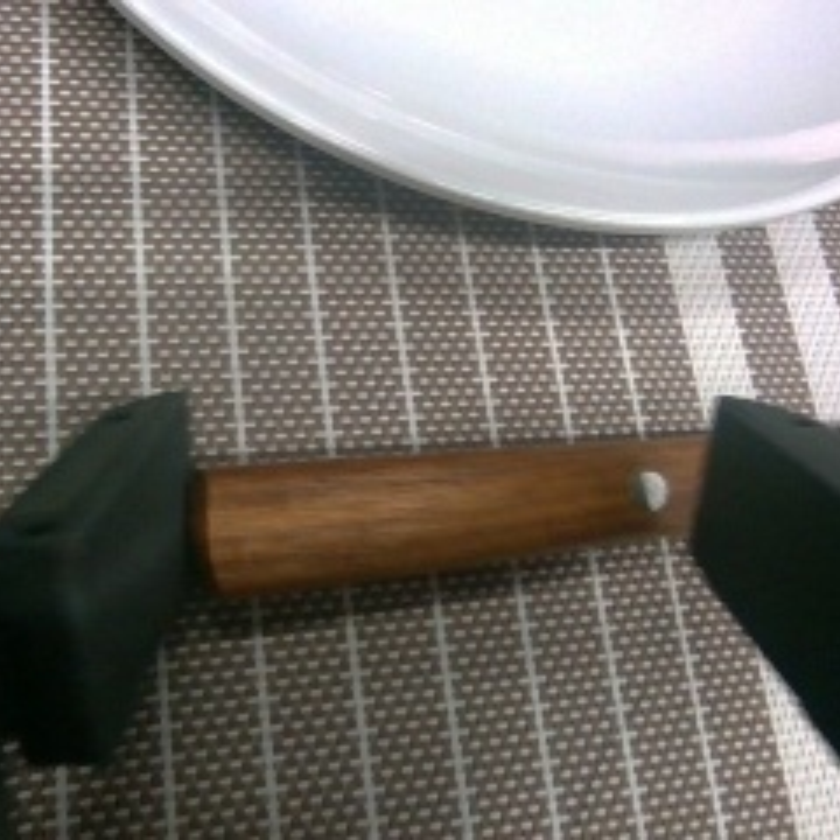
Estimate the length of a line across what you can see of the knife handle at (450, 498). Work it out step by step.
Real span ≈ 1.6 cm
Opposite edges: (447, 452), (455, 567)
Span in the image = √((455 − 447)² + (567 − 452)²) = 115 px
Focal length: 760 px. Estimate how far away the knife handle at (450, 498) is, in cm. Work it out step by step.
Depth = focal length × real span / span in the image = 760 × 1.6 / 115 = 10.6 cm
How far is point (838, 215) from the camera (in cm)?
14.5
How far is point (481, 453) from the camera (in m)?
0.107
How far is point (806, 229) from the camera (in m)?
0.142
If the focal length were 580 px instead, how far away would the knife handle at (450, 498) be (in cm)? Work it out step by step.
Depth = focal length × real span / span in the image = 580 × 1.6 / 115 = 8.1 cm
